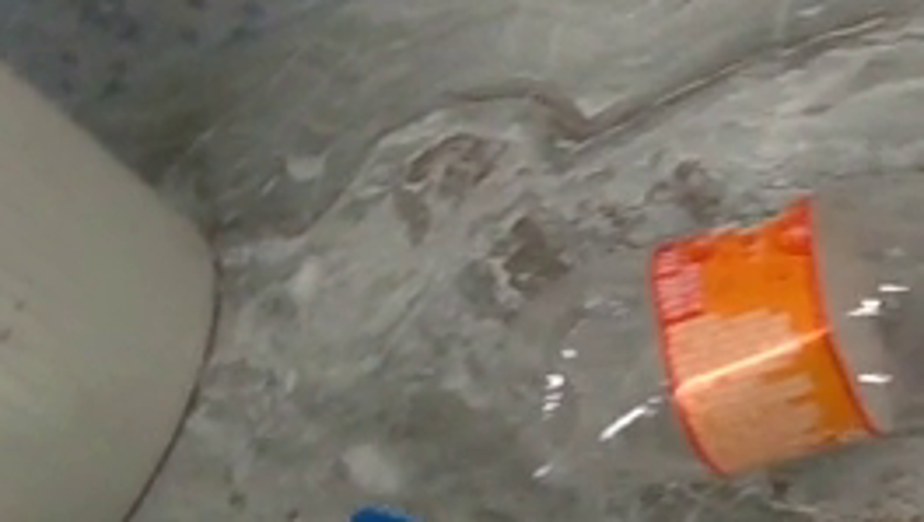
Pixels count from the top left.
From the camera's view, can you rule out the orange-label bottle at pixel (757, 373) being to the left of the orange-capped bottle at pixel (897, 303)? no
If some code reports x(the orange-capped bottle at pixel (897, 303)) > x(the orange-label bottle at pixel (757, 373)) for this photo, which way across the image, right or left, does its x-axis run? right
